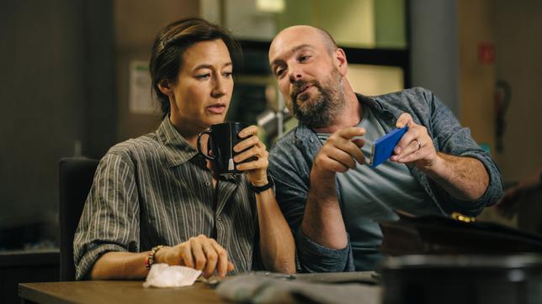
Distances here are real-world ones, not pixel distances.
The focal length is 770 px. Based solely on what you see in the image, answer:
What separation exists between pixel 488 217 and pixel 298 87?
97.6 inches

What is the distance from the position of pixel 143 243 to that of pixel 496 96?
421 centimetres

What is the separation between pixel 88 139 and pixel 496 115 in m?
2.79

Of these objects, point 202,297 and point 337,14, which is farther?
point 337,14

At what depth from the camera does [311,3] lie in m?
5.04

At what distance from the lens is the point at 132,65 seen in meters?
4.11

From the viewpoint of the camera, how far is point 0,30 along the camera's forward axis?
387 centimetres

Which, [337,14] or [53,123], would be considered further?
[337,14]

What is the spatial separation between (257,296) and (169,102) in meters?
1.06

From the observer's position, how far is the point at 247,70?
4707mm

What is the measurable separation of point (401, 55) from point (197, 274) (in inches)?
171

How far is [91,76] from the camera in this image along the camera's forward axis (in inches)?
159

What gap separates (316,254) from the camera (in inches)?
65.4

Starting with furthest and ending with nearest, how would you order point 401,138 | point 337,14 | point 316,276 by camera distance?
1. point 337,14
2. point 401,138
3. point 316,276

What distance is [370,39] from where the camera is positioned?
17.3 feet

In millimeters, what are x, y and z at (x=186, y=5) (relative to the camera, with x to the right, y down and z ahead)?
(-476, -827, 4312)

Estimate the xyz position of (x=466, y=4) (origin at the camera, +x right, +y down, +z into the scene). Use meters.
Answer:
(1.34, -1.01, 5.25)

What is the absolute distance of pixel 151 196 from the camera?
1541mm

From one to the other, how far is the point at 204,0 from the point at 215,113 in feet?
10.3

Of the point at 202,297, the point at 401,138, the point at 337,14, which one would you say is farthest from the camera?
the point at 337,14

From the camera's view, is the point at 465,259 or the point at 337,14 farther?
the point at 337,14

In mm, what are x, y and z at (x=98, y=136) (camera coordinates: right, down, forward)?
(-898, -81, 3977)

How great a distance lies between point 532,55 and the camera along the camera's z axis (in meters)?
5.45
